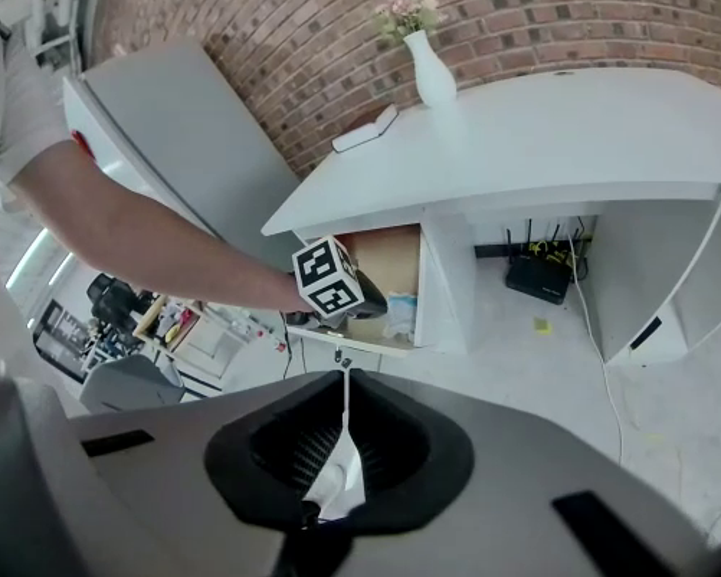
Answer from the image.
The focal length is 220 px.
In the comparison between point (x=269, y=177) and point (x=170, y=138), the closer to the camera is point (x=170, y=138).
Of the pair point (x=254, y=301) and point (x=298, y=160), the one farther out is point (x=298, y=160).
The estimated depth of point (x=226, y=233) from the camera is 28.3 inches.
Point (x=462, y=192) appears at a camera distance of 9.8 inches.
